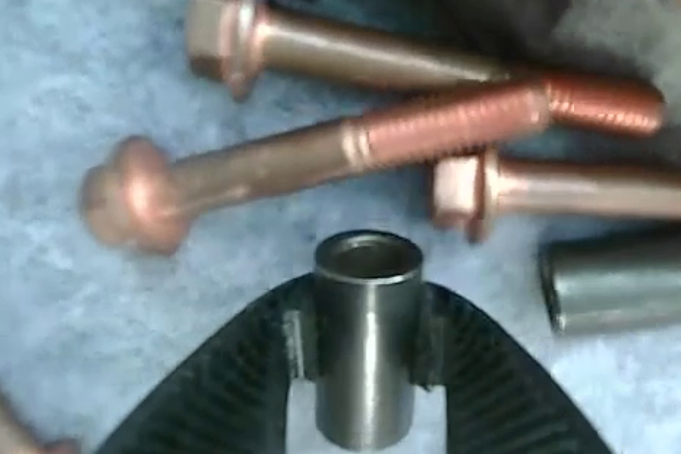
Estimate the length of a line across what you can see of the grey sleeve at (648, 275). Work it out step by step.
Physical span ≈ 1.8 cm
Edge pixels: (642, 228), (655, 326)
Span in the image = √((655 - 642)² + (326 - 228)²) = 99 px
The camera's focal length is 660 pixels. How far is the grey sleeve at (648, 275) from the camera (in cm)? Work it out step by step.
Distance = focal length · physical span / span in the image = 660 · 1.8 / 99 = 12.0 cm
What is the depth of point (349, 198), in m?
0.122
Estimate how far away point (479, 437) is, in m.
0.087
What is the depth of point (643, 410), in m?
0.139
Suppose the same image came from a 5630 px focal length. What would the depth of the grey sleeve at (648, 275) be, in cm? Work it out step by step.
Distance = focal length · physical span / span in the image = 5630 · 1.8 / 99 = 102.4 cm
